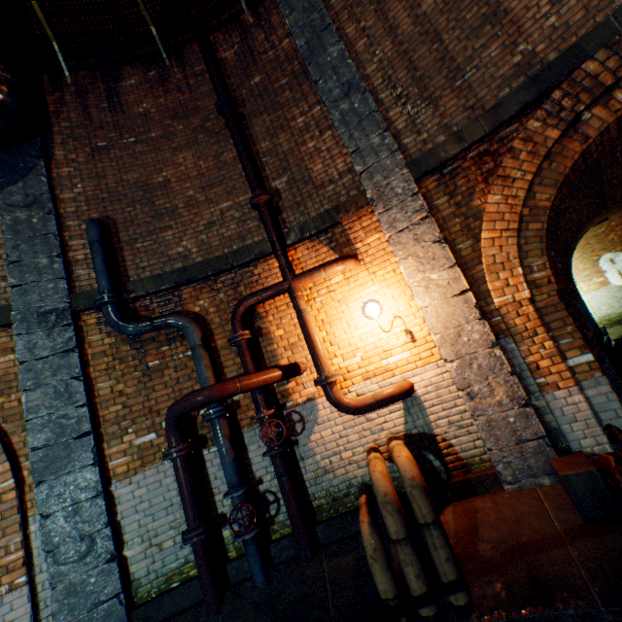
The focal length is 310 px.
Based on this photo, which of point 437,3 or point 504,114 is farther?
point 437,3

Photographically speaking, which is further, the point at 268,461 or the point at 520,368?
the point at 268,461

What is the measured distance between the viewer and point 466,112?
4.31 metres

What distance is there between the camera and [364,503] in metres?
3.63

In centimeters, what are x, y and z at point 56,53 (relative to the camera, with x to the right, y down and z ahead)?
(-482, -488, 590)

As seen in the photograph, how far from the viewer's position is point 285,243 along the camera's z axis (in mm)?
5082

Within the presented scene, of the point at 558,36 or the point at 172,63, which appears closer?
the point at 558,36

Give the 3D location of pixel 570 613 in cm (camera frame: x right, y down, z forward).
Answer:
(203, 237, 244)

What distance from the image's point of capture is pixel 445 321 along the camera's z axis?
414 centimetres

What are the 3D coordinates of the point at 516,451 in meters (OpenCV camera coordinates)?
(2.45, 1.68, 3.71)

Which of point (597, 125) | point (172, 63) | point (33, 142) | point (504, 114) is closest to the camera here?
point (597, 125)

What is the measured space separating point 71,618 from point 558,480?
18.7 ft

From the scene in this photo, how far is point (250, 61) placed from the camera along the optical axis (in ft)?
19.7

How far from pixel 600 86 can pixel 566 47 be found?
27.9 inches

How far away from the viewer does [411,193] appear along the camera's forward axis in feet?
14.6

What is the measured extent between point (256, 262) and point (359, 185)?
82.3 inches

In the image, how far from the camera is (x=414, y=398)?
435 cm

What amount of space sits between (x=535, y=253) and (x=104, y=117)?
7.62 metres

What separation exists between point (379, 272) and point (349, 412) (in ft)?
6.86

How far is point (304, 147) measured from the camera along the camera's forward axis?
17.7 feet

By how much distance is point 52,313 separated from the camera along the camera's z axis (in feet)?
14.6

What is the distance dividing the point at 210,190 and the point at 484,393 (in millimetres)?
5366

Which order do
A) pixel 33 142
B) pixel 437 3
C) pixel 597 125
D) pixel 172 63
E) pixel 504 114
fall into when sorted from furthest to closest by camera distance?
1. pixel 172 63
2. pixel 33 142
3. pixel 437 3
4. pixel 504 114
5. pixel 597 125
